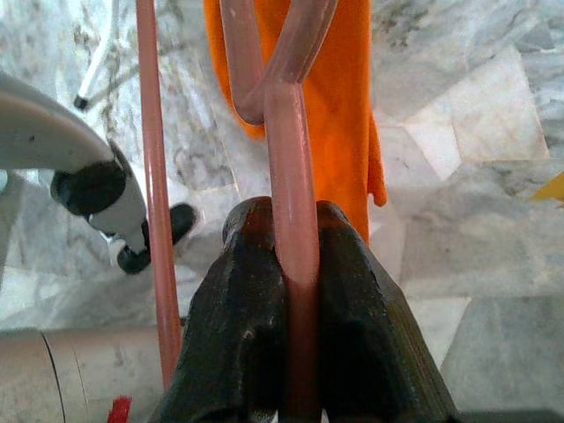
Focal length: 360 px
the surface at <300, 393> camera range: 6.4cm
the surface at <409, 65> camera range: 93.0cm
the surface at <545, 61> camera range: 92.3cm
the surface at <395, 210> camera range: 80.6cm
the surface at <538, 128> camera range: 86.0cm
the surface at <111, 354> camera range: 23.4cm
